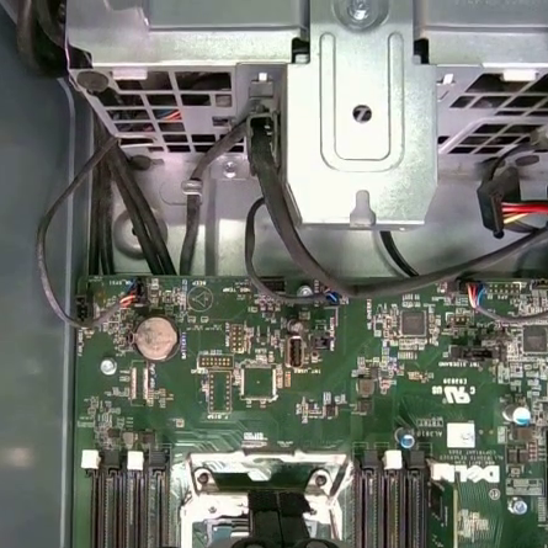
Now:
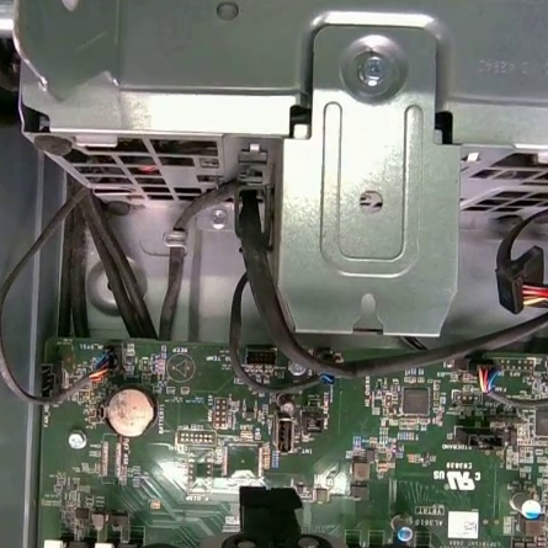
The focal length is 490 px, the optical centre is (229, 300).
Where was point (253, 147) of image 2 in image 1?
[261, 76]
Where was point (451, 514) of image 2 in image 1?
[449, 425]
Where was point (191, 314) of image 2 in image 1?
[207, 254]
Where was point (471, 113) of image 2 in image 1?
[444, 39]
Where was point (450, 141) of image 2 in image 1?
[427, 61]
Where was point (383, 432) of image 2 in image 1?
[385, 353]
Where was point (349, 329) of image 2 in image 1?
[346, 220]
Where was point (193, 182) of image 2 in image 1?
[209, 128]
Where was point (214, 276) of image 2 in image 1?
[228, 220]
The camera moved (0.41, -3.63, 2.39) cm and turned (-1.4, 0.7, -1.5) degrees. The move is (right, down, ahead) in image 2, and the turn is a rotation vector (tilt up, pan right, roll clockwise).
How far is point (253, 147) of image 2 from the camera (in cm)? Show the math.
Same point in image 1: (261, 76)
Lens distortion: small
Without the rotation = (261, 76) rotated by (1.4, -0.7, 1.5) degrees = (261, 62)
Parallax in y = 62 - 147 = -85 px
Pixels from centre = 62 - 300 = -238 px
Depth = (focal length · move down - pixels from centre · move ahead) / parallax = (490 · (-3.63) - (-238) · 2.39) / (-85) = (-1778.7 - (-568.82)) / (-85) = -1209.88 / (-85) = 14.2 cm
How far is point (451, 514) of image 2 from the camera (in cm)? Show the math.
Same point in image 1: (449, 425)
Lens distortion: small
Without the rotation = (449, 425) rotated by (1.4, -0.7, 1.5) degrees = (437, 417)
Parallax in y = 417 - 514 = -97 px
Pixels from centre = 417 - 300 = 117 px
Depth = (focal length · move down - pixels from centre · move ahead) / parallax = (490 · (-3.63) - 117 · 2.39) / (-97) = (-1778.7 - 279.63) / (-97) = -2058.33 / (-97) = 21.2 cm
